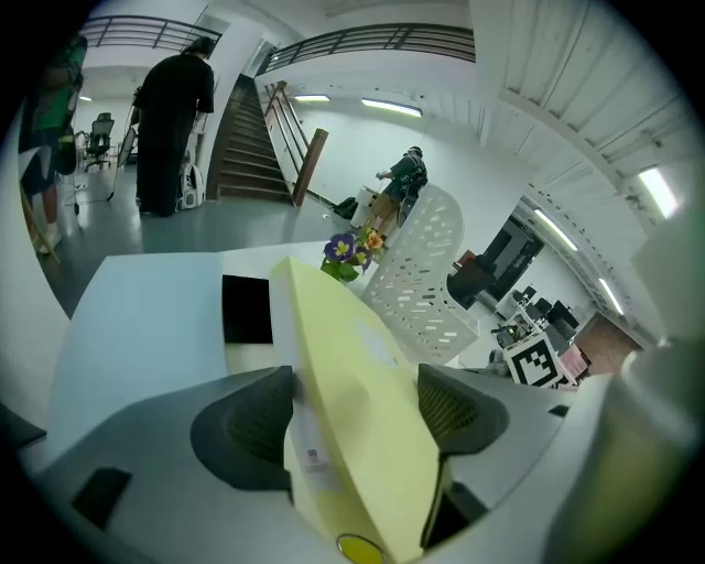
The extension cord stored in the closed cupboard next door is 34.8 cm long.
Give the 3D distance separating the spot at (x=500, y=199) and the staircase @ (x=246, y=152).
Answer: 4053mm
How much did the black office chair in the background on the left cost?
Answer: I can't tell its price from the photo.
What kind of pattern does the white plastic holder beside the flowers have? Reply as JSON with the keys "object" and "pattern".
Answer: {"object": "white plastic holder", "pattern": "rows of small cut-out holes and slots"}
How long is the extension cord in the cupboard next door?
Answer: 34.8 cm
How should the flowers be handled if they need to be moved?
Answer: Move them gently from the base or stems, so the petals don't get crushed.
